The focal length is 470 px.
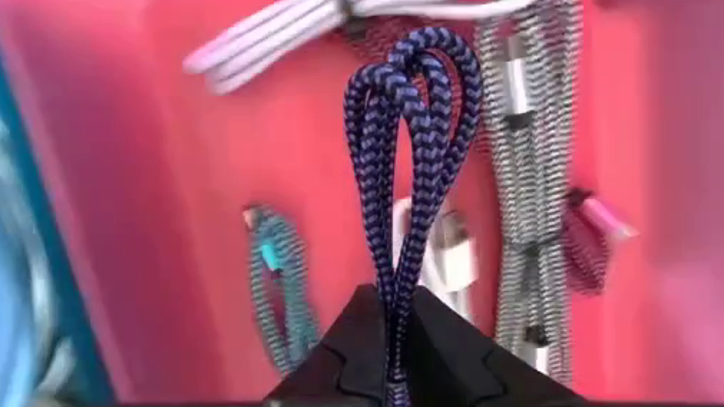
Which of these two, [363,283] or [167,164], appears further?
[363,283]

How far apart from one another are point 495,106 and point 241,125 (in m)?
0.092

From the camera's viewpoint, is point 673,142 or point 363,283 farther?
point 363,283

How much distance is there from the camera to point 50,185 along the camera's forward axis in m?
0.112

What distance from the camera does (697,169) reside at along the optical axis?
0.155 metres

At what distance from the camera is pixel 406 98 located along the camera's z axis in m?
0.081

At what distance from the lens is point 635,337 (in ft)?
0.647

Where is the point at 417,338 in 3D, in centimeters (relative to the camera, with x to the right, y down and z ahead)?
(1.0, 2.4, 8.3)

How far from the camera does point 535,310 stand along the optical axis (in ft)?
0.622

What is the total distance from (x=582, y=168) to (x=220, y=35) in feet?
0.478

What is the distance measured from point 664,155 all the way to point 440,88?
12.0 centimetres

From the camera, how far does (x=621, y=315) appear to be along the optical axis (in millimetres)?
202

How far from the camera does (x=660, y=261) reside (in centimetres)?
17.6

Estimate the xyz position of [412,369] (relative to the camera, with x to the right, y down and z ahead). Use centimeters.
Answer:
(0.9, 3.1, 8.7)

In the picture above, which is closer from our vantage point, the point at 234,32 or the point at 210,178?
the point at 234,32

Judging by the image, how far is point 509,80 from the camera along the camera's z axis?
0.159 metres

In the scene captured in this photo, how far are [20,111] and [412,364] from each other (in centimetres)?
10.6
